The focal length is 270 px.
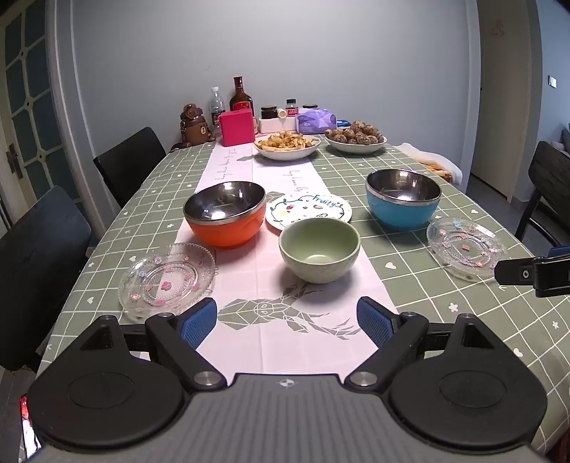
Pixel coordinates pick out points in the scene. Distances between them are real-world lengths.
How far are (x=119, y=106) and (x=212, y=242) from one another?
1.04 m

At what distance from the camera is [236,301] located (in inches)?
12.29

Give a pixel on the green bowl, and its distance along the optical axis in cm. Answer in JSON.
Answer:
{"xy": [319, 249], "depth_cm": 35.8}

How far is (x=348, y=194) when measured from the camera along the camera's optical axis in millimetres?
522

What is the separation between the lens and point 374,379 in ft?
0.20

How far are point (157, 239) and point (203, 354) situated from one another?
10.49 inches

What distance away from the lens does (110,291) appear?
333 mm

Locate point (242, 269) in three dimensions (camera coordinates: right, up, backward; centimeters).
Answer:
(-5.9, -4.3, -36.1)

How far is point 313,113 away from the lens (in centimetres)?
92.7

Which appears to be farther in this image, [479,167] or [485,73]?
[479,167]

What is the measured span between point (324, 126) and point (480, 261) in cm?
76.9

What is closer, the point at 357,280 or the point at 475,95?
the point at 357,280

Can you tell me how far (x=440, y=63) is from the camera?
1.00 m

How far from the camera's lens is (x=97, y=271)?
1.227 ft

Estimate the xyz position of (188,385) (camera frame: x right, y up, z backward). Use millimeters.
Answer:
(-26, -39, -60)

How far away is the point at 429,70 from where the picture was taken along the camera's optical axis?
1024 mm

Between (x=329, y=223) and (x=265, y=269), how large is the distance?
0.346 feet

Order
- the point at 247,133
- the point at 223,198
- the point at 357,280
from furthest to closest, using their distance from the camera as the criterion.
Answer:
the point at 247,133
the point at 223,198
the point at 357,280
